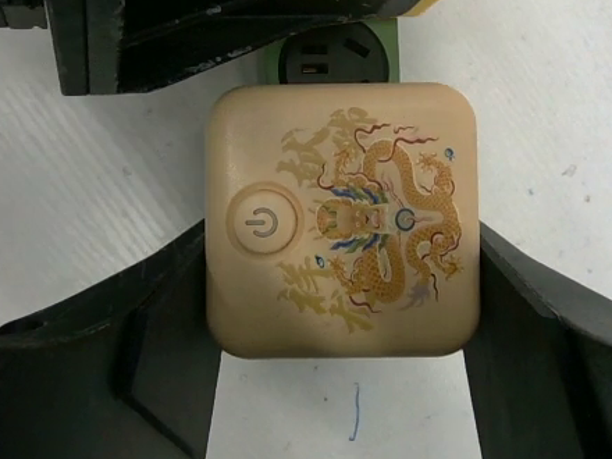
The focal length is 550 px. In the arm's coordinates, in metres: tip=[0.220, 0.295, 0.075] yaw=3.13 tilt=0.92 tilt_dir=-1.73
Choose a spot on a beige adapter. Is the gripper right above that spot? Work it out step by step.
Beige adapter: at (344, 185)
Spot straight below the gripper: (342, 226)
Gap right in the picture ~ -0.007 m
Gap up in the picture ~ 0.012 m
Picture right, in the arm's axes = (cos(yaw), sin(yaw)) = (cos(3.13), sin(3.13)) = (-1.000, 0.012)
Picture up, in the arm's axes = (-sin(yaw), cos(yaw)) = (-0.012, -1.000)
Move = gap right * picture right + gap up * picture up = -0.007 * (-1.000, 0.012) + 0.012 * (-0.012, -1.000) = (0.007, -0.012) m
New position = tip + move = (0.220, 0.295) + (0.007, -0.012) = (0.227, 0.283) m
Distance to move = sqrt(0.007**2 + (-0.012)**2) = 0.014 m
Lined up (within 0.02 m)? 0.014 < 0.02, so yes
